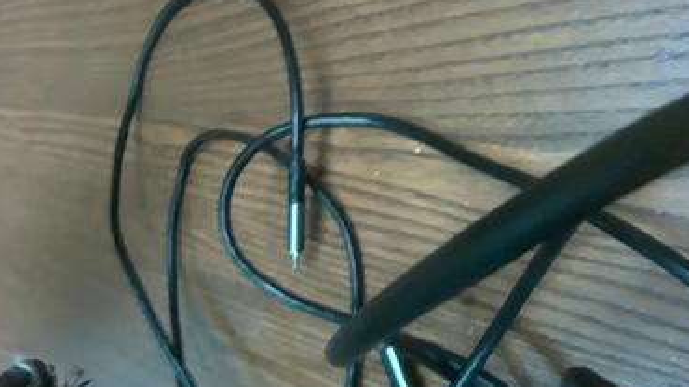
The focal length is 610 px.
Range to pixel (x=369, y=181)?
=> 230 mm
Range to pixel (x=79, y=127)?
=> 352 mm
Range to pixel (x=473, y=53)?
=> 202 mm
Range to pixel (x=77, y=343)?
=> 367 mm
Range to pixel (x=118, y=188)?
=> 328 mm
Range to pixel (x=282, y=0)?
=> 251 mm
